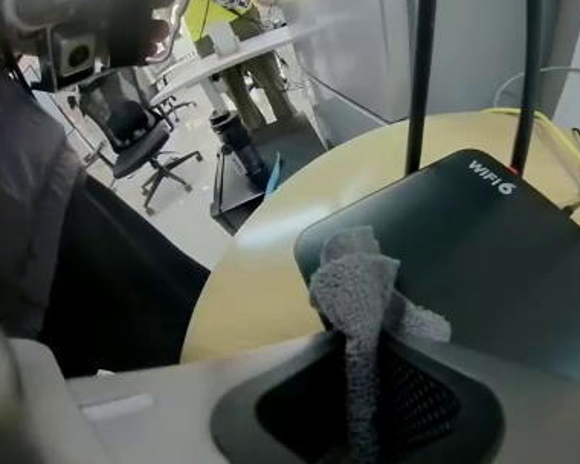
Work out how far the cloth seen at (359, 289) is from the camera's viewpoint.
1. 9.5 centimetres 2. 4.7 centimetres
1
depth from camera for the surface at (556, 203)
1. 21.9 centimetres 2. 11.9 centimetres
2
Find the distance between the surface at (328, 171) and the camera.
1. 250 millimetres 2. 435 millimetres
1
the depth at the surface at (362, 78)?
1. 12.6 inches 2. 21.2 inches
1
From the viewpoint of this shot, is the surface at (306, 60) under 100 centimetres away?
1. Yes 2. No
1
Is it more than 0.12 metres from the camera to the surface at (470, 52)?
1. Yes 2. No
1
